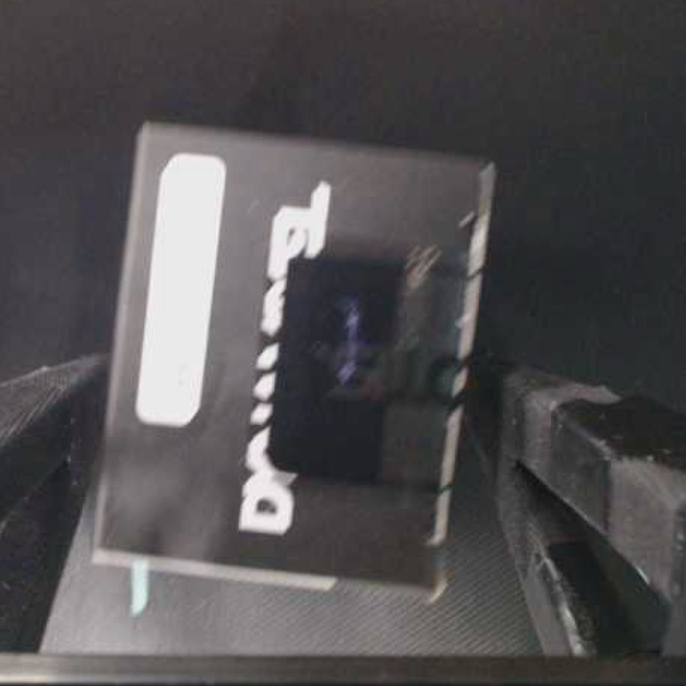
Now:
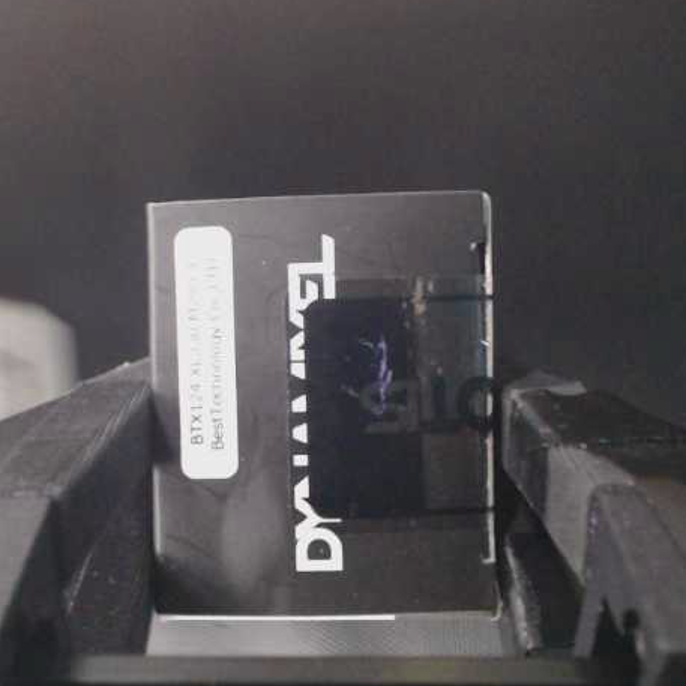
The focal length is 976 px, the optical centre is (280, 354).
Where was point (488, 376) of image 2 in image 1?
moved
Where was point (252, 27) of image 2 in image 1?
out of view
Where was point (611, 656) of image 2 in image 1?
on the gripper
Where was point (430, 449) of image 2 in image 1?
moved
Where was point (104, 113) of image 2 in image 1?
out of view
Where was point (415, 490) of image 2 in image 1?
moved
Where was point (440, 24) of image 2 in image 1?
out of view
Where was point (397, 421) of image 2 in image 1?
moved
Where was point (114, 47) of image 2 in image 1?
out of view
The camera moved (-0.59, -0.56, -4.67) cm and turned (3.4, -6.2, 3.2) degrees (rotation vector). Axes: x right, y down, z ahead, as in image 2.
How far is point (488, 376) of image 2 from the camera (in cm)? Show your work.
Same point in image 1: it moved, so can't triangulate
Depth: about 12.8 cm
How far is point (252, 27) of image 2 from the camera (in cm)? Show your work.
Same point in image 1: out of view, so can't triangulate
Depth: about 24.1 cm
